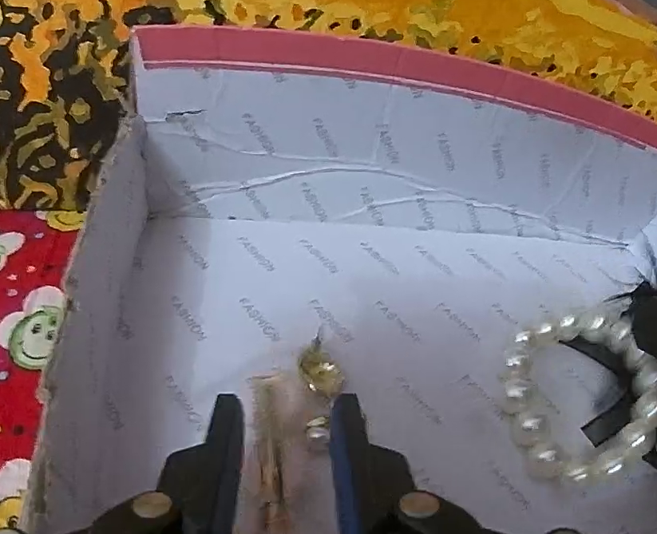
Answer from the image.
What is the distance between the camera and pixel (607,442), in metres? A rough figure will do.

It's 0.16 metres away.

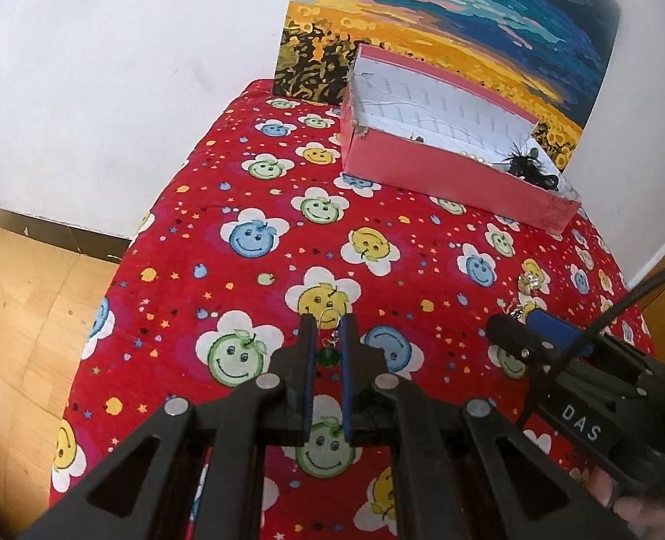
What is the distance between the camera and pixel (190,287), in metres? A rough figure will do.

It's 0.14 metres away.

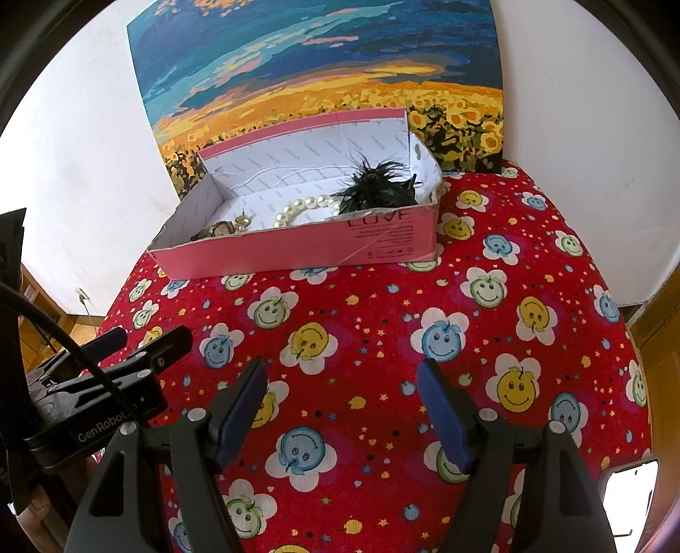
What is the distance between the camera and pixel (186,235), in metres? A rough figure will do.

It's 0.28 metres away.

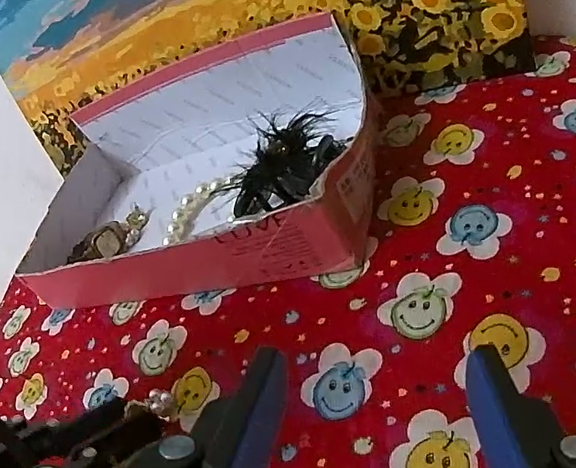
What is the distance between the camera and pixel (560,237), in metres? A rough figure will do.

It's 0.20 metres away.

